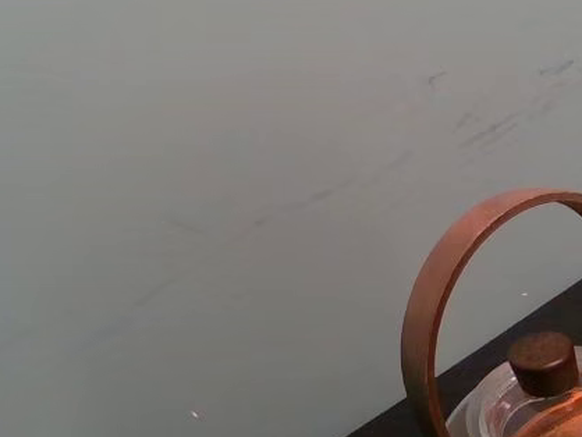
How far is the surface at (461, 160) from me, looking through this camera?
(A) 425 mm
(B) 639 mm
A
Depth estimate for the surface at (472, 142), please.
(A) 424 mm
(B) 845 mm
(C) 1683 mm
A
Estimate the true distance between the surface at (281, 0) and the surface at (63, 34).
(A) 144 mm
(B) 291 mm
A
